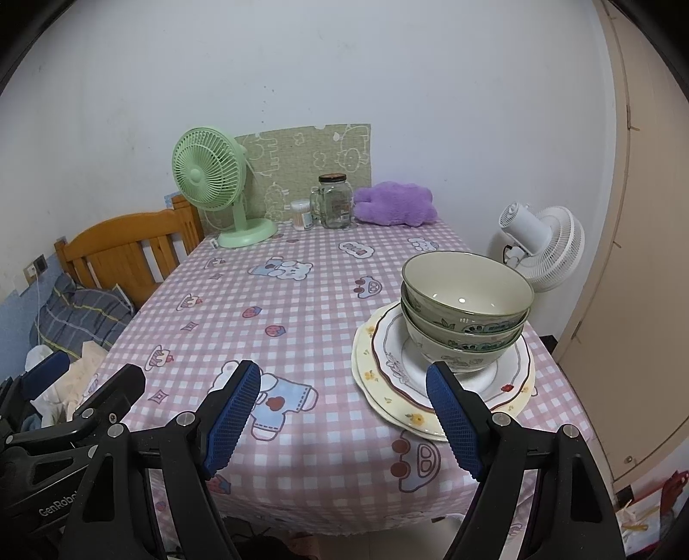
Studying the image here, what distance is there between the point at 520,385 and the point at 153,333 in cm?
53.0

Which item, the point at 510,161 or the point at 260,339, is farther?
the point at 510,161

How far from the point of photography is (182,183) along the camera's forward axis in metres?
0.516

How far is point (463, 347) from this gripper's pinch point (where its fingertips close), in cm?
11.6

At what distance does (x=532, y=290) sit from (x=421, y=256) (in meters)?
0.117

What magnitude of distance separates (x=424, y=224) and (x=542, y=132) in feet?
1.956

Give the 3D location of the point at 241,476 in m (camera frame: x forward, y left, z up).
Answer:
(0.198, 0.097, -0.173)

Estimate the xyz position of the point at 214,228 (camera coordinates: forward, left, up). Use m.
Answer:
(0.790, 0.423, 0.223)

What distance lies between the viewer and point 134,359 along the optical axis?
1.044 feet

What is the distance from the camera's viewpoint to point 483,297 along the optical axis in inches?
10.11

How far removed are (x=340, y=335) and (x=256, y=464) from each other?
0.202 metres

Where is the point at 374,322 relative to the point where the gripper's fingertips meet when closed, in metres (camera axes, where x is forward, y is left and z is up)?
(0.187, -0.037, 0.004)

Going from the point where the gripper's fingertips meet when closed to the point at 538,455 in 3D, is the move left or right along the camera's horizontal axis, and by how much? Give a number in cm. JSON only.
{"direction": "right", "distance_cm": 6.1}

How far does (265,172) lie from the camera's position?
702 mm

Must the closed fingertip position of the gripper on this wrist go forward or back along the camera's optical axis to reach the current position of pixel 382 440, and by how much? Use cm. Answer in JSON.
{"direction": "forward", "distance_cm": 10.0}

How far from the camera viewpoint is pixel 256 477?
0.651 ft

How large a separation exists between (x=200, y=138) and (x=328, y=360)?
1.745 feet

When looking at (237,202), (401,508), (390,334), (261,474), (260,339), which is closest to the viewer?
(401,508)

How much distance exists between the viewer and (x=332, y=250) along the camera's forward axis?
1.908 feet

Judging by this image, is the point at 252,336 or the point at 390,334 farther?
the point at 252,336

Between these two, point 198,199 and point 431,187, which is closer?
point 198,199

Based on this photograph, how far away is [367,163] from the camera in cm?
69.5

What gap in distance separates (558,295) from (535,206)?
52.6 cm

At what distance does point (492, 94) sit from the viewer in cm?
53.8

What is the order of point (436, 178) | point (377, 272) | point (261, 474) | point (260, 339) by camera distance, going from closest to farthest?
1. point (261, 474)
2. point (260, 339)
3. point (377, 272)
4. point (436, 178)

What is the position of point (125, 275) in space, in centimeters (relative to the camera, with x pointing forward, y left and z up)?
(84.3, 91.2, 8.5)

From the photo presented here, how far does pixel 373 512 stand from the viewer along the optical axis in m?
0.182
